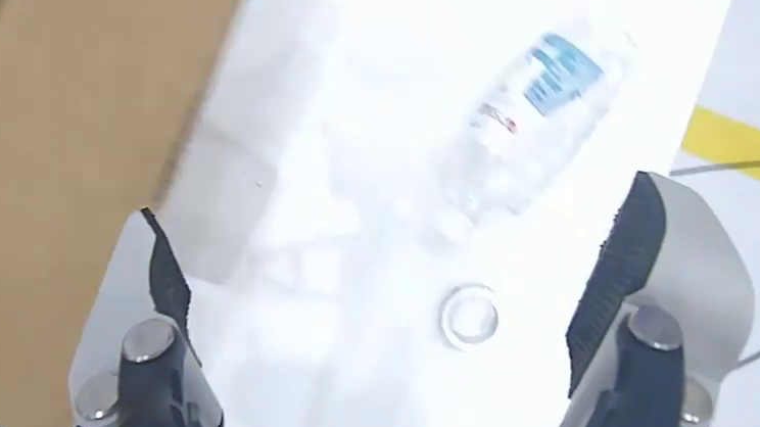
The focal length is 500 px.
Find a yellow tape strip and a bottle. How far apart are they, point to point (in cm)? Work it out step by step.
Yellow tape strip: pixel (718, 139), depth ≈ 95.3 cm
Bottle: pixel (541, 108), depth ≈ 32.0 cm
Offset across the image ≈ 52.0 cm
Depth offset = 95.3 − 32.0 = 63.3 cm
Total distance = √(offset across the image² + depth offset²) = √(52.0² + 63.3²) = 81.9 cm
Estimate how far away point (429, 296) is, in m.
0.374
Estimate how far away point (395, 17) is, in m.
0.364
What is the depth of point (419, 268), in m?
0.373
